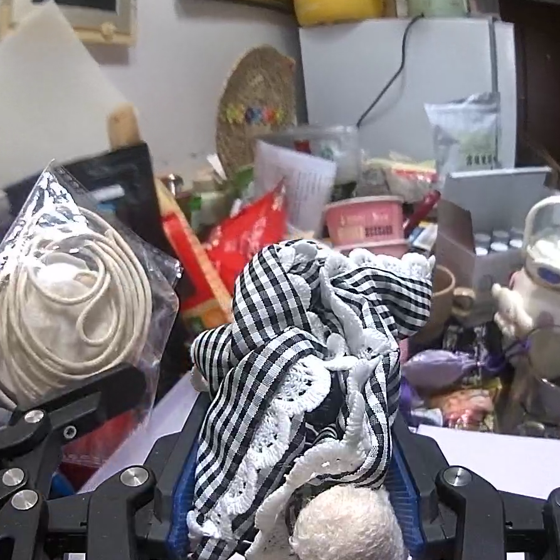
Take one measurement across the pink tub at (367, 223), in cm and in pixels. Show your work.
True size: about 7.6 cm
Opposite edges: (327, 226), (403, 220)
Size in the image = sqrt((403 - 327)^2 + (226 - 220)^2) = 76 px
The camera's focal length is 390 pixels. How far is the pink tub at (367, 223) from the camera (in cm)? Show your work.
Depth = focal length * true size / size in the image = 390 * 7.6 / 76 = 39.0 cm
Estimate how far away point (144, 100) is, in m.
0.542
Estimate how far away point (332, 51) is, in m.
0.775
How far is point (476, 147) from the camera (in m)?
0.483
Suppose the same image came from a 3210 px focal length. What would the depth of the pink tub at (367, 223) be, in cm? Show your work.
Depth = focal length * true size / size in the image = 3210 * 7.6 / 76 = 321.0 cm
